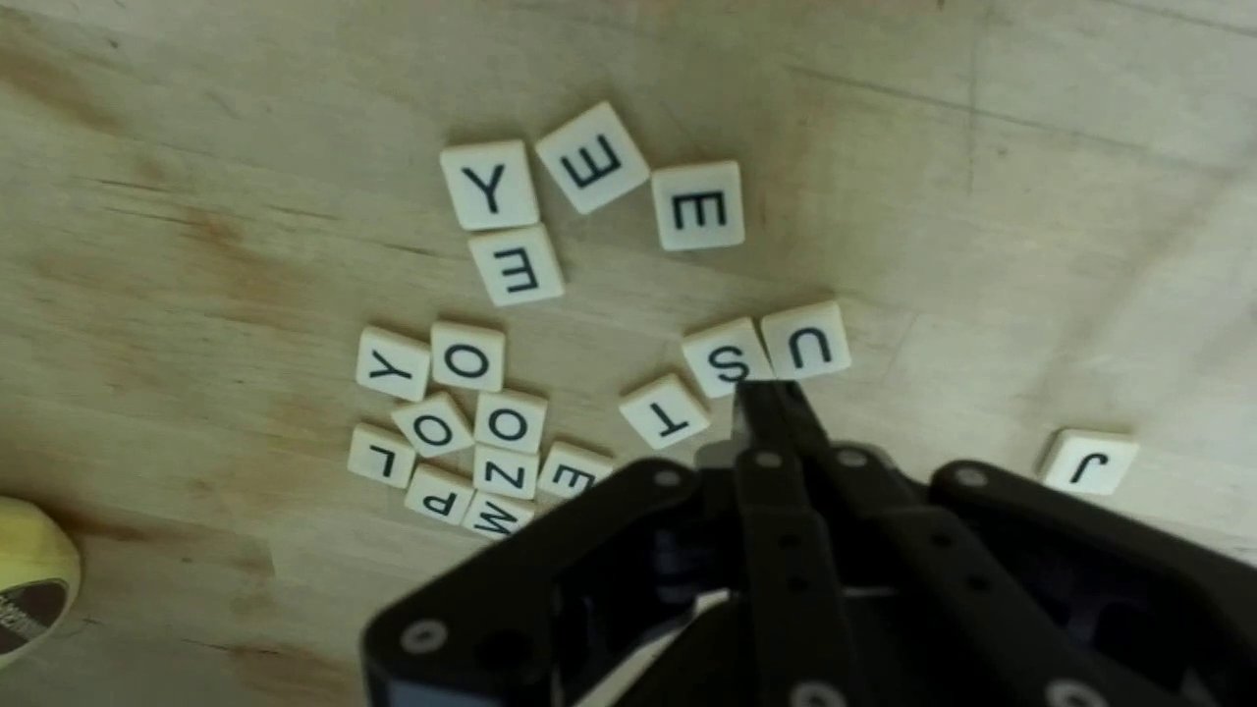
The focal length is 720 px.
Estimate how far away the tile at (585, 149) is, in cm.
15.4
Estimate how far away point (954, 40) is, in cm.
13.6
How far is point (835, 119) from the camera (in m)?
0.15
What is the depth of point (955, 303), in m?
0.17
